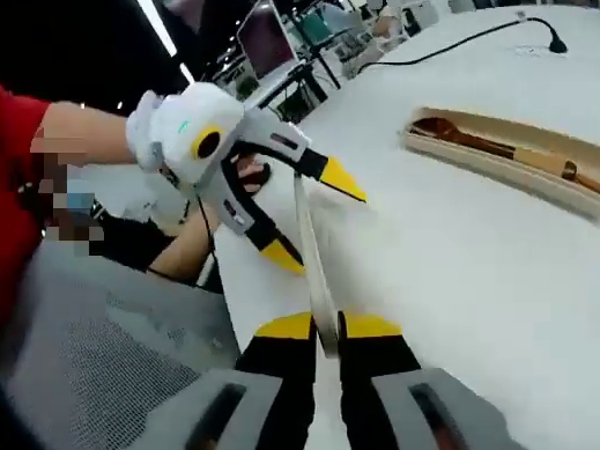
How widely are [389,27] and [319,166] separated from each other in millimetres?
2283

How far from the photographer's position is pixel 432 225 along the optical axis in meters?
0.169

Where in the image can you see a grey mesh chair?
[113,373]

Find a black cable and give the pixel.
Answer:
(463, 42)

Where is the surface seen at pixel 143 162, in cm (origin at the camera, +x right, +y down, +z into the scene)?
(-12.6, -4.6, 16.1)

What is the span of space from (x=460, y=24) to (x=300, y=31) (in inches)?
56.05

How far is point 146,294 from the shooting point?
27.9cm

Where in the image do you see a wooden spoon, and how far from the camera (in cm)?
(460, 138), 17.9 cm

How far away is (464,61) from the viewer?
28.4 centimetres

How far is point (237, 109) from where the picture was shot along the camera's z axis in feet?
0.574

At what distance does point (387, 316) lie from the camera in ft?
0.500

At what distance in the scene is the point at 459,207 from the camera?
0.524 ft

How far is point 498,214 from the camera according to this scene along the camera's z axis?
13.1 centimetres

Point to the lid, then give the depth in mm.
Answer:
(308, 240), 144 mm

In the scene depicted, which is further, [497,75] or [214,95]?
[497,75]

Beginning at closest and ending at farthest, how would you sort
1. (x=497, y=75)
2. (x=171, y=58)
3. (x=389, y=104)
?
(x=497, y=75), (x=389, y=104), (x=171, y=58)

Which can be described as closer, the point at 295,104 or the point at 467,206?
the point at 467,206

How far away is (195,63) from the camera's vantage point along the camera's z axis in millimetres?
3537

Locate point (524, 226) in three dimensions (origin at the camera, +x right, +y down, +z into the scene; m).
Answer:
(0.148, 0.005, 0.111)

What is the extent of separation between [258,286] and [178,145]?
0.180 metres

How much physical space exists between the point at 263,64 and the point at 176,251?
0.674m
